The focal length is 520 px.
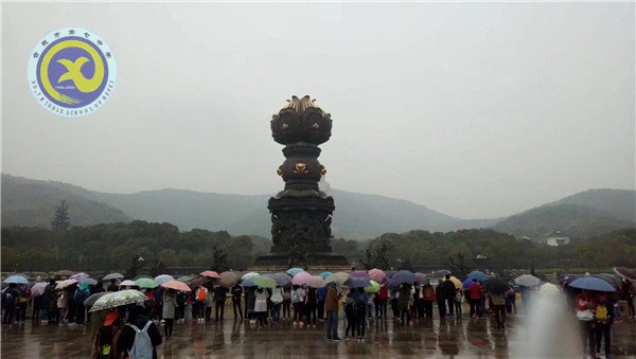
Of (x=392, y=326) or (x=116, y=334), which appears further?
(x=392, y=326)

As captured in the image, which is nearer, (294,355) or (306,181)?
(294,355)

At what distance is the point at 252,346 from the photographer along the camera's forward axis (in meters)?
12.9

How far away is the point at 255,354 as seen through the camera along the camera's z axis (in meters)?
11.8

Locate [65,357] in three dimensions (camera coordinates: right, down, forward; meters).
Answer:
(-5.63, 3.97, 11.59)

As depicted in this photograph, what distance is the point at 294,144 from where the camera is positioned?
3466 centimetres

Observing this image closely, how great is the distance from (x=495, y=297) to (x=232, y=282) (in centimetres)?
923

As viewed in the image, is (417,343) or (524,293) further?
(524,293)

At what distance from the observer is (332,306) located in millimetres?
13523

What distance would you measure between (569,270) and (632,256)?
54.2 feet

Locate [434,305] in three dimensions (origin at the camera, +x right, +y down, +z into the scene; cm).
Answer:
(574, 624, 2575)

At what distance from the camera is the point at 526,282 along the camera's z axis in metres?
17.3

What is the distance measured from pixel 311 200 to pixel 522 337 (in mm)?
19176

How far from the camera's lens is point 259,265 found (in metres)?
31.8

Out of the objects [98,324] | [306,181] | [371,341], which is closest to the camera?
[98,324]

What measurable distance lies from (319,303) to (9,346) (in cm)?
927

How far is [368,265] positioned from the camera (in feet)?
93.0

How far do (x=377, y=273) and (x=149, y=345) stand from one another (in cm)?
1099

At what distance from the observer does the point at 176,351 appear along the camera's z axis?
1236 cm

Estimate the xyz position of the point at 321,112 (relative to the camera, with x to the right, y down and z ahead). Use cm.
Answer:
(25, -446, 3475)

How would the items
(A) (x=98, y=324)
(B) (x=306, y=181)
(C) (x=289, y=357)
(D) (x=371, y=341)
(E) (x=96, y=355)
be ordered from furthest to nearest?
(B) (x=306, y=181), (D) (x=371, y=341), (C) (x=289, y=357), (A) (x=98, y=324), (E) (x=96, y=355)

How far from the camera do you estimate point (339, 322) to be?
1828 centimetres

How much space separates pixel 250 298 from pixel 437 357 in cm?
820
